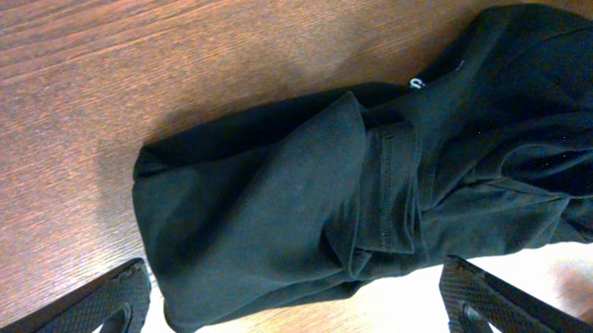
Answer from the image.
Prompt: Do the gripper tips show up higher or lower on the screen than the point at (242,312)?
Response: Higher.

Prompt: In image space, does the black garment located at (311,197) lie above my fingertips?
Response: Yes.

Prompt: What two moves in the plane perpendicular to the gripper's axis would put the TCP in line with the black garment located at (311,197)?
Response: Right: 9 mm; down: 23 mm.

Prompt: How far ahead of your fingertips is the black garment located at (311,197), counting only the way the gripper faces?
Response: About 83 mm.

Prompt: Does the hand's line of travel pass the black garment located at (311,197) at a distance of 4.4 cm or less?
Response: yes

